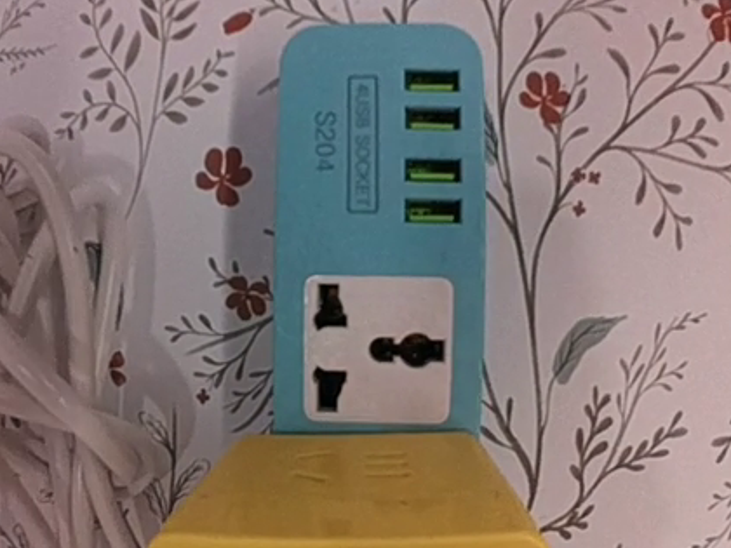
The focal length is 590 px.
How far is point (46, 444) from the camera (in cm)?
16.7
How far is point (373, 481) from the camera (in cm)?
10.1
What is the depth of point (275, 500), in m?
0.091
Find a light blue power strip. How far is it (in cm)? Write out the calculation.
Location: (382, 101)
Endpoints: (275, 228), (484, 228)
Size in the image = 484 − 275 = 209 px
Actual size ≈ 4.8 cm
Depth = focal length × actual size / size in the image = 590 × 4.8 / 209 = 13.6 cm
